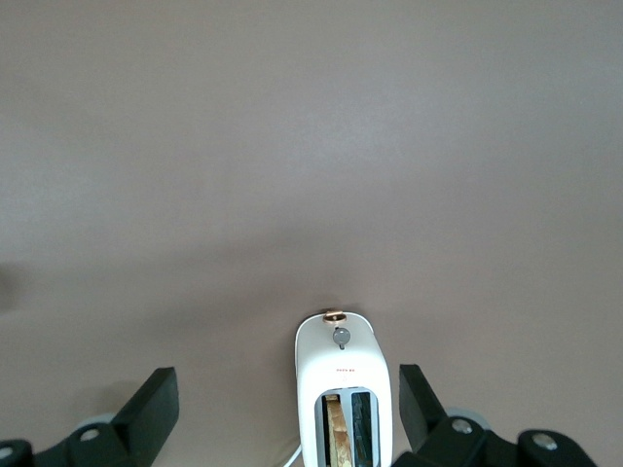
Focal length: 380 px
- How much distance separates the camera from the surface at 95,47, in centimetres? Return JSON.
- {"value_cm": 58.3}
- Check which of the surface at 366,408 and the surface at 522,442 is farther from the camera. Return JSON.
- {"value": "surface at 366,408"}
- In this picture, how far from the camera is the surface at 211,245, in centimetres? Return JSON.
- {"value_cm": 63.9}
